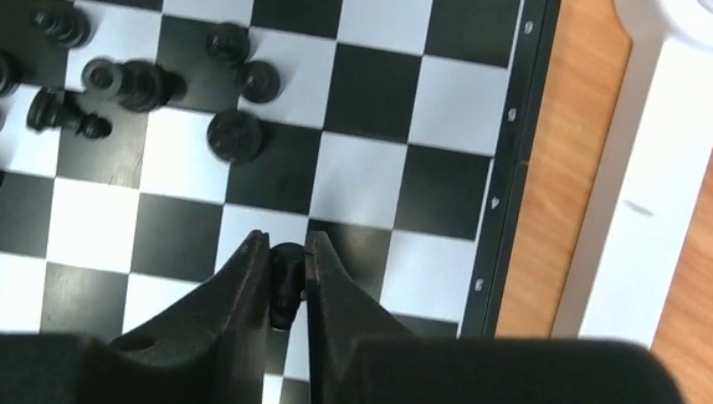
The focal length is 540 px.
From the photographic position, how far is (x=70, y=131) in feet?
0.609

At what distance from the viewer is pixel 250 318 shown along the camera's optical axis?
88mm

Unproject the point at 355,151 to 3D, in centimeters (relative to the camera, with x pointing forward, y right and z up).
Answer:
(19.7, -0.1, 1.9)

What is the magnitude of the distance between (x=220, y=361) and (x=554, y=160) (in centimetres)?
18.8

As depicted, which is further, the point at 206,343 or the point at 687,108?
the point at 687,108

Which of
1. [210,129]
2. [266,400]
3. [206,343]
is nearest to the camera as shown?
[206,343]

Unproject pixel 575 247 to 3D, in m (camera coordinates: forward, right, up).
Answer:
(0.226, 0.088, -0.018)

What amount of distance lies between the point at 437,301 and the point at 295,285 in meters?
0.091

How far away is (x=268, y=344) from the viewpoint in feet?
0.675

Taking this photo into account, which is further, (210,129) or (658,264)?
(658,264)

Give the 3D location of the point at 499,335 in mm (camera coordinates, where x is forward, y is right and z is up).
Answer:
(232, 59, -55)

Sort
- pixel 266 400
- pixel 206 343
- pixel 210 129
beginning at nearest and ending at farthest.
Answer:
pixel 206 343, pixel 210 129, pixel 266 400

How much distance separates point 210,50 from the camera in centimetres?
17.6

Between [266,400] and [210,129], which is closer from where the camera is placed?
[210,129]

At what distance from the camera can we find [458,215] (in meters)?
0.205

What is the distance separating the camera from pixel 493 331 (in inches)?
8.41

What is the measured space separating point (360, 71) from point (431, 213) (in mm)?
59

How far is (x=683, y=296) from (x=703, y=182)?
0.048m

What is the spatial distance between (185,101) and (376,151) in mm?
72

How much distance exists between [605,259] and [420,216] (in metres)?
0.071

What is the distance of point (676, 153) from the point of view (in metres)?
0.204

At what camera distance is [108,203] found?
191mm

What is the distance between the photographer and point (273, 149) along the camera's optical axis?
19.4 centimetres
